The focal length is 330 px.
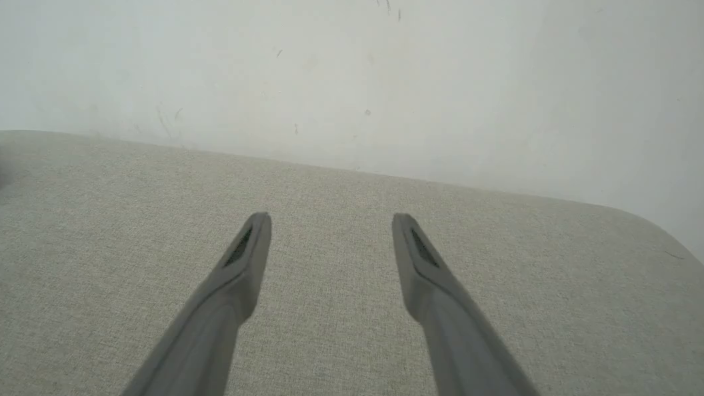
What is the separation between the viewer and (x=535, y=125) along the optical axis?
1.753 ft

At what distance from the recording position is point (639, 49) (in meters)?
0.452

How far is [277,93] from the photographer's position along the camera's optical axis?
0.548 meters

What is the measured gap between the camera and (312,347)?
0.783 ft

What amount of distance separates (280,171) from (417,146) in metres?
0.256

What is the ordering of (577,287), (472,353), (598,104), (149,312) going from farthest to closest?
(598,104) > (577,287) > (149,312) > (472,353)

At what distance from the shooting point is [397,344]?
0.250m

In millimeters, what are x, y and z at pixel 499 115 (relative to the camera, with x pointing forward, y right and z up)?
(531, 232, 132)

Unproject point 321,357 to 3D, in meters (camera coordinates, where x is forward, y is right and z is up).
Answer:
(0.235, -0.022, -0.111)

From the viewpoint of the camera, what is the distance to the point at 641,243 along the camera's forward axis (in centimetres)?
40.9

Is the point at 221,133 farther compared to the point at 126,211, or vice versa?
the point at 221,133

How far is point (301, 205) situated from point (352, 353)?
178 millimetres

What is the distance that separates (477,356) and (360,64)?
19.74 inches

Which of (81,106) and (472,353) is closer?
(472,353)

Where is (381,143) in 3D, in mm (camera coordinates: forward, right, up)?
(583, 49, 95)

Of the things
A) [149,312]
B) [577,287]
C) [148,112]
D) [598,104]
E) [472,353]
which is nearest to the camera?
[472,353]

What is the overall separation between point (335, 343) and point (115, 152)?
1.378 ft

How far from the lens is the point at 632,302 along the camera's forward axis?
0.320 metres

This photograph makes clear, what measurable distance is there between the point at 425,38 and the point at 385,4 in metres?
0.075

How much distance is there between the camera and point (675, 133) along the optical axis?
515 millimetres

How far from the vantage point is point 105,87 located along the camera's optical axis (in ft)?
1.879

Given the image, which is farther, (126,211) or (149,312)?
(126,211)

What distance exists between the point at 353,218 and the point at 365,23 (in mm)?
296
